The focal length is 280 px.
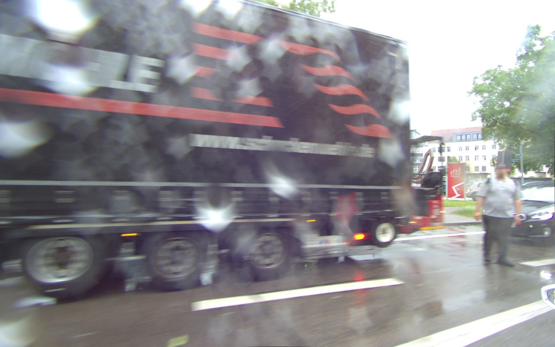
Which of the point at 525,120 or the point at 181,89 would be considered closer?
the point at 181,89

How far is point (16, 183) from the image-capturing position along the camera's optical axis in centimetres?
319

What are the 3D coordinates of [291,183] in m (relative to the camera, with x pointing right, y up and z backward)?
(0.19, -0.12, -4.42)

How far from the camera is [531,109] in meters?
14.5

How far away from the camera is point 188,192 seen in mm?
3832

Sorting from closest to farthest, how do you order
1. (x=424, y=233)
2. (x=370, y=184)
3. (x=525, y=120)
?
1. (x=370, y=184)
2. (x=424, y=233)
3. (x=525, y=120)

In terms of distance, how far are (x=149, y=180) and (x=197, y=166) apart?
0.63 m

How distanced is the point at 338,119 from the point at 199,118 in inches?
84.3

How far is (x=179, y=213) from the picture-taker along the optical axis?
3.77 meters

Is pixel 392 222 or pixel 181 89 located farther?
pixel 392 222

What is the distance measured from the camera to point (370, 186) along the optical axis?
4.99 m

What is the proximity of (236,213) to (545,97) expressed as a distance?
1963 centimetres

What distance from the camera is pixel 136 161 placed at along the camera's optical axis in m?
3.60

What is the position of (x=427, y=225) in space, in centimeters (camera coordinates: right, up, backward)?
(308, -99, -592)

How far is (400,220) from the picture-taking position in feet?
18.0

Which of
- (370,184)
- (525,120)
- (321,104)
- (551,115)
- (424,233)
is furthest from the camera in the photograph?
(525,120)

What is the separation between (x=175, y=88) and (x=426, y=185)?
466 cm

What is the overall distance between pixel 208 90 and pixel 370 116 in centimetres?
265

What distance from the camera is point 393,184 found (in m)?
5.14

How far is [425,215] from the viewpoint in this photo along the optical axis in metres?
5.81

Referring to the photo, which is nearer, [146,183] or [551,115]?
[146,183]

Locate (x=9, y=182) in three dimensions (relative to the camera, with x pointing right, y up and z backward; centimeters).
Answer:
(-301, -7, -317)

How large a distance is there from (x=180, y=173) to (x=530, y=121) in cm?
1869
